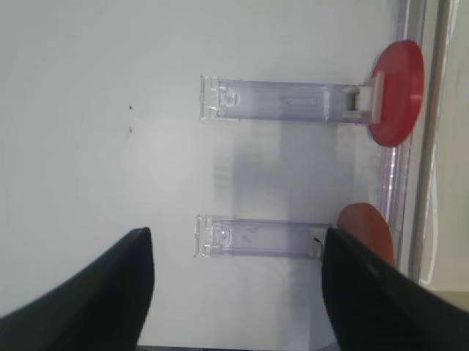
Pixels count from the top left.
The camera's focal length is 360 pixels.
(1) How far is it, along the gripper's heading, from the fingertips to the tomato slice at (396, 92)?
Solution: about 6.1 in
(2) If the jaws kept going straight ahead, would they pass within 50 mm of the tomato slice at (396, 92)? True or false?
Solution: false
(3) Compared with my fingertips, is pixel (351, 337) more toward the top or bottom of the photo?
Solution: bottom
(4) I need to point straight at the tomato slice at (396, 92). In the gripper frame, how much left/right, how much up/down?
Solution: right by 4.6 in, then up by 0.8 in
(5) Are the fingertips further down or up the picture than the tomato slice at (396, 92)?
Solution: down
